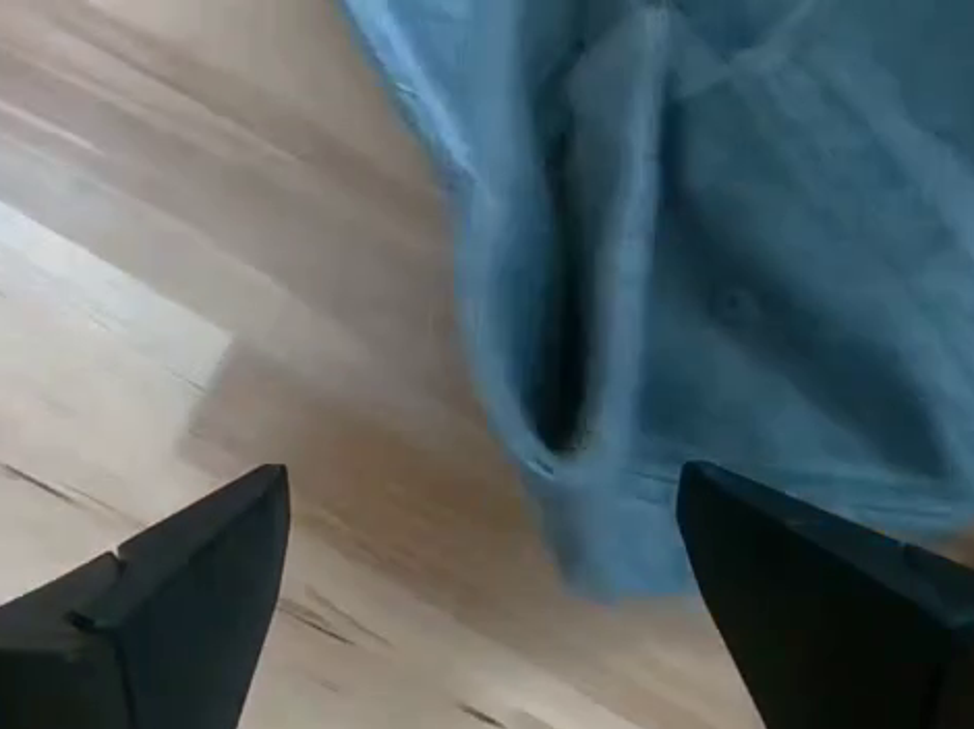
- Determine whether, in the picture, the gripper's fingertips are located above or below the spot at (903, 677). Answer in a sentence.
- In the picture, the gripper's fingertips are above the spot at (903, 677).
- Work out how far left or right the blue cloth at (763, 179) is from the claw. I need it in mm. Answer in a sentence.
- With respect to the gripper tips, the lateral displacement of the blue cloth at (763, 179) is 55 mm to the right.
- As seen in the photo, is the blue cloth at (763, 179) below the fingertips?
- No.
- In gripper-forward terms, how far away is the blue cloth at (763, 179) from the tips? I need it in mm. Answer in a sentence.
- The gripper's remaining advance to be level with the blue cloth at (763, 179) is 43 mm.
